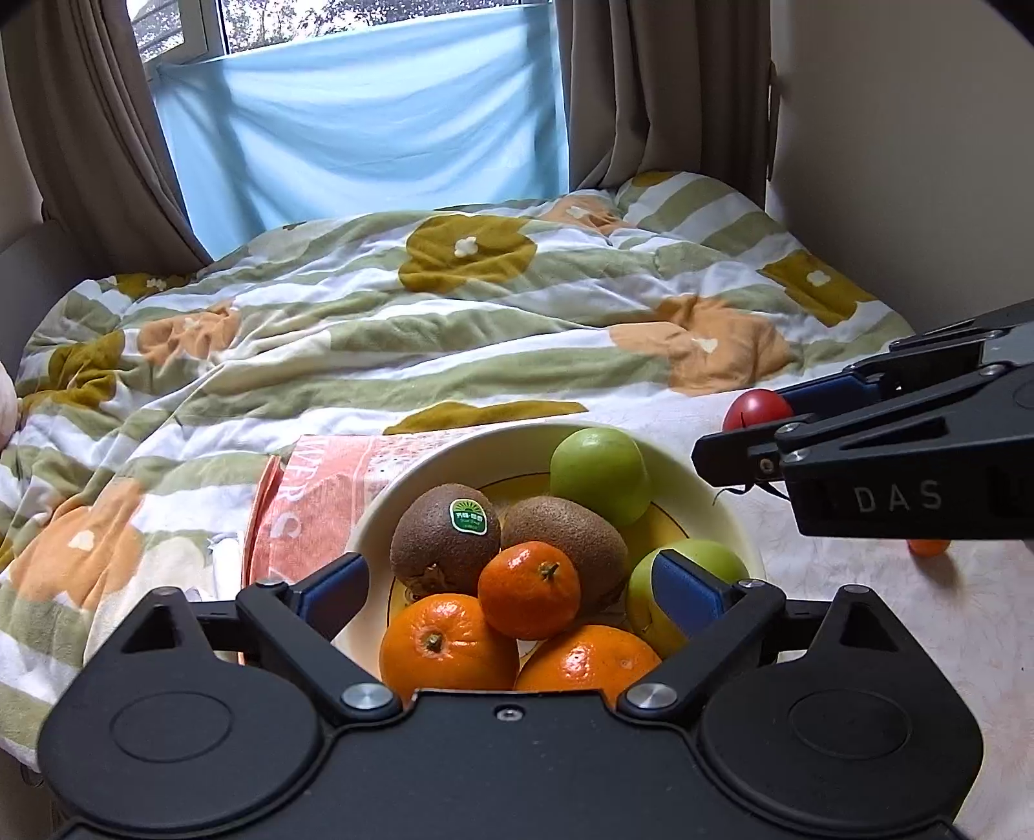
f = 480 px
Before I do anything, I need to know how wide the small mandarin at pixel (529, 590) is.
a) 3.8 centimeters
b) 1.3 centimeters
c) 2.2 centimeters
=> a) 3.8 centimeters
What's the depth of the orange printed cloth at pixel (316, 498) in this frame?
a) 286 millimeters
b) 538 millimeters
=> a) 286 millimeters
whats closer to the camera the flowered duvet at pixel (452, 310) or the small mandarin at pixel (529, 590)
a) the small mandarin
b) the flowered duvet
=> a) the small mandarin
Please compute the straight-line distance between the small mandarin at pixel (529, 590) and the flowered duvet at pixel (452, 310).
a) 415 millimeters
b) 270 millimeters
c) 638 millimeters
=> c) 638 millimeters
